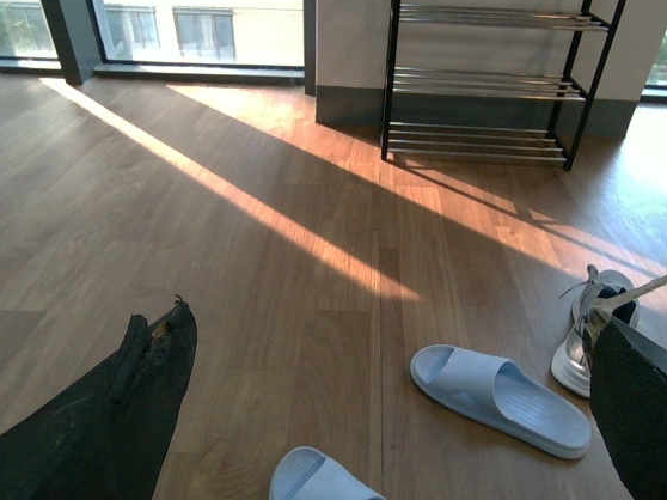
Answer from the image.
Query: open gripper how much for the slides at (500, 398)? Measure in mm. Tell me briefly.
Result: Somewhere near 91 mm.
Query: How far off is the slides at (500, 398) from whoever took this picture? Measure in mm. Tell me briefly.
Result: 629 mm or so.
